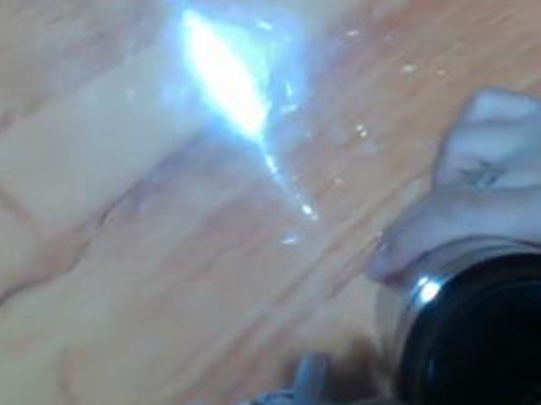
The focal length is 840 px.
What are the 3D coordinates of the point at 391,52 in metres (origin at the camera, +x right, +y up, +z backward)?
(0.045, 0.056, -0.310)

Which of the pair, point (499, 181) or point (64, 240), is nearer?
point (499, 181)

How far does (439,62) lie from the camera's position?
0.309 m

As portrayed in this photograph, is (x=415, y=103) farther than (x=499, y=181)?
Yes

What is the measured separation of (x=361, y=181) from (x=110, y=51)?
4.10 inches

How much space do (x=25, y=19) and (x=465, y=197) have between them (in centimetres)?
17.3

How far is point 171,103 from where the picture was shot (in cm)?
31.5

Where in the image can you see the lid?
(523, 346)

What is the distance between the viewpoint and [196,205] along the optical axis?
12.44 inches

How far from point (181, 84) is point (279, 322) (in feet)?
0.313

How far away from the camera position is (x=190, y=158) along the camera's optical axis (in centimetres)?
31.6

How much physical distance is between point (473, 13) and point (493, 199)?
81 millimetres

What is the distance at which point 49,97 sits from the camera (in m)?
0.318

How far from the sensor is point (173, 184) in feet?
1.037

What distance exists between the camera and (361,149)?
31.2 cm

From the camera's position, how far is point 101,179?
0.318 metres

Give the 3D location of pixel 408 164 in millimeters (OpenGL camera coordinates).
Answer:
(51, 14, -311)
